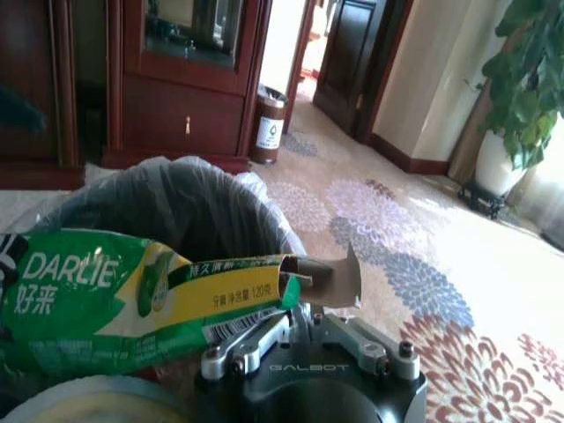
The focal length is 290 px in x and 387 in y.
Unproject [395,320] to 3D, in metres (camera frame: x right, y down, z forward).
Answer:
(0.375, 0.261, 0.962)

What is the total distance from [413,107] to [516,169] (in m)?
0.765

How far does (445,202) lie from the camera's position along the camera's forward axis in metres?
2.053

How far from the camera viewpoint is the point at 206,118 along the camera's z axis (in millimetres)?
1209

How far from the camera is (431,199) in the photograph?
78.78 inches

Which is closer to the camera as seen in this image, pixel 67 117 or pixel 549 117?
pixel 67 117

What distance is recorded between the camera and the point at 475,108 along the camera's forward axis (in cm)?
241.4

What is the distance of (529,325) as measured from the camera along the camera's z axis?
118.4cm

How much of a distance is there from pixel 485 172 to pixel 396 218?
3.301 ft

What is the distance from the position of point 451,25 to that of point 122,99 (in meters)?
2.149

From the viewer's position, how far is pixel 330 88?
9.160 ft

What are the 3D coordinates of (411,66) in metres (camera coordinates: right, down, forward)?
(1.011, -0.893, 2.246)

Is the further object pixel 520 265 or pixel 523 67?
pixel 523 67

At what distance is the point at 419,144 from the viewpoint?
2275mm

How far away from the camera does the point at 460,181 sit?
8.287 feet

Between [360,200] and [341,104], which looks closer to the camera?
[360,200]

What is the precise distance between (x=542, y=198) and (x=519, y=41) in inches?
38.08

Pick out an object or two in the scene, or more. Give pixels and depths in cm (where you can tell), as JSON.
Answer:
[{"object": "trash bin", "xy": [176, 207]}, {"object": "green wrapper", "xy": [132, 295]}, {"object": "brown pot", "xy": [269, 128], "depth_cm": 147.1}, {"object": "dark wooden cabinet", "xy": [176, 88], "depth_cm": 110.1}, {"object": "carpet", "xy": [423, 265], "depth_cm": 128.8}]
